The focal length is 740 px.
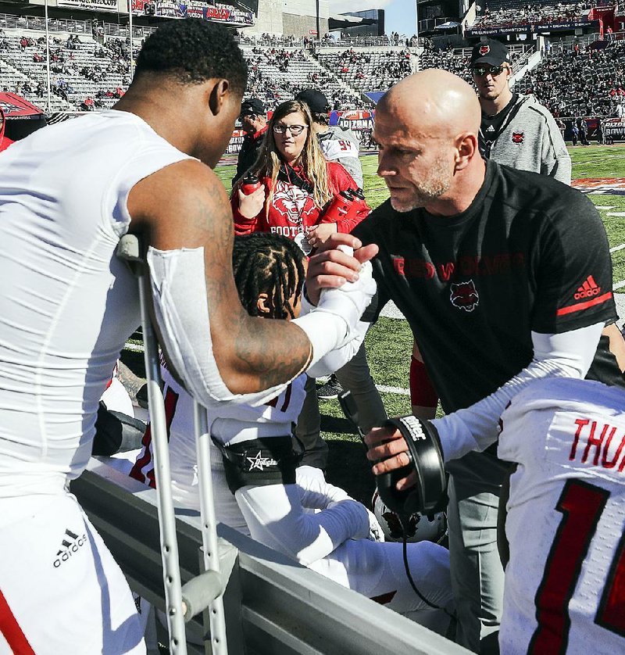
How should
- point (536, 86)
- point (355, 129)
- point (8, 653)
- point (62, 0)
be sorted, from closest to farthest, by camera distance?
1. point (8, 653)
2. point (355, 129)
3. point (536, 86)
4. point (62, 0)

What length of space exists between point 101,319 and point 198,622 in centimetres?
91

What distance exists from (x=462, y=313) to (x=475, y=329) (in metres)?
0.07

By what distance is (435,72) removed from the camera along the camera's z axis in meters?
2.38

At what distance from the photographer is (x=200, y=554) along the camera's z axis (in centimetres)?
182

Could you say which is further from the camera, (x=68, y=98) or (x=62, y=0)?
(x=62, y=0)

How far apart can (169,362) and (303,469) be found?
1.62 meters

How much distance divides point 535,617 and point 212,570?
66cm

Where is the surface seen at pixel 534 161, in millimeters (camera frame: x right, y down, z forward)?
(1621, -1210, 5391)

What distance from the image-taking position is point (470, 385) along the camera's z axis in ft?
8.36

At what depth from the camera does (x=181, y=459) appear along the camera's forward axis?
7.45ft

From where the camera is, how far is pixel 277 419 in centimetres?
217

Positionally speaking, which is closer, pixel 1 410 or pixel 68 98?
pixel 1 410

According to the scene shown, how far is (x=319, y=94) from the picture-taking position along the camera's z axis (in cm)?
613

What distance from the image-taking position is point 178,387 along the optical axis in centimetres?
227

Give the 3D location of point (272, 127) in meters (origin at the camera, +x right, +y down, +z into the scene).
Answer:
(-0.27, -1.34, 4.94)

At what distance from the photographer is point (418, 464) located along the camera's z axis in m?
1.81

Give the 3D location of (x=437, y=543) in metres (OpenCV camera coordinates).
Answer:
(0.52, 0.89, 3.06)

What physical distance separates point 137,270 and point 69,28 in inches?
2397

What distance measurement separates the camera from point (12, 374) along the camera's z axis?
152 cm

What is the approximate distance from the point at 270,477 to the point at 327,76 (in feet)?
198

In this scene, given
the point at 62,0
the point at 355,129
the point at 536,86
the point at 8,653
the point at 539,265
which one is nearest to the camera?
the point at 8,653

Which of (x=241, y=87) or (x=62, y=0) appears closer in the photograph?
(x=241, y=87)
